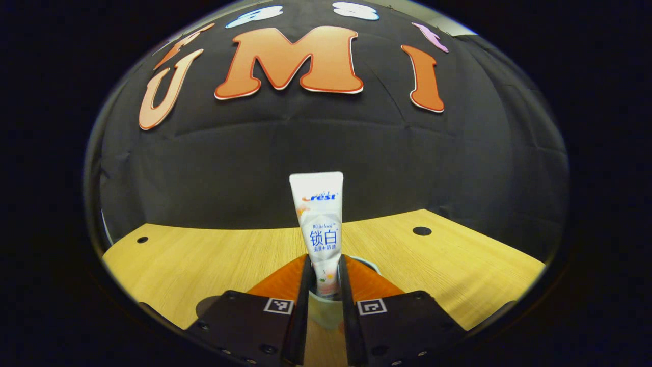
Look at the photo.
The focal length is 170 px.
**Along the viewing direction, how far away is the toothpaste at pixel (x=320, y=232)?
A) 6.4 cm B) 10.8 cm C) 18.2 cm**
B

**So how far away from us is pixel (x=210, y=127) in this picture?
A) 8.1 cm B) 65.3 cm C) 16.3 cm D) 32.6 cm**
D

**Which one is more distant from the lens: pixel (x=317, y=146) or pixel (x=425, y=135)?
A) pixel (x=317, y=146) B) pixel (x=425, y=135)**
B

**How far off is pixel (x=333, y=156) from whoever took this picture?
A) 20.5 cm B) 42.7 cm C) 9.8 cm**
B

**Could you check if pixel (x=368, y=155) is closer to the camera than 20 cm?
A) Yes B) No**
B

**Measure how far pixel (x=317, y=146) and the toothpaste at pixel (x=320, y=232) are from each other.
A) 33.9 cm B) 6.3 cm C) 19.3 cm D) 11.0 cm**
A

